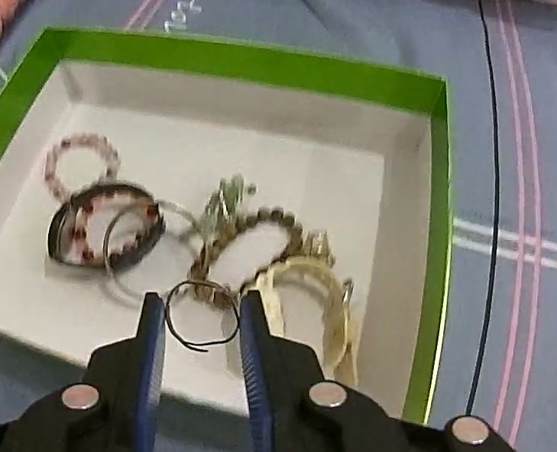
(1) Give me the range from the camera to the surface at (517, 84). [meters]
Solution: 0.364 m
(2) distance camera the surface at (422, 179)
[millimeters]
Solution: 292 mm
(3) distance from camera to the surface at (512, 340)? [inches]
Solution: 10.6 in
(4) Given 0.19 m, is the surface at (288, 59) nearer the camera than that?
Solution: Nope
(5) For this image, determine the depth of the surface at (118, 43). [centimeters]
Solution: 28.8 cm
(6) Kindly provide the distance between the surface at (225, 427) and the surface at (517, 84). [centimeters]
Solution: 35.5 cm
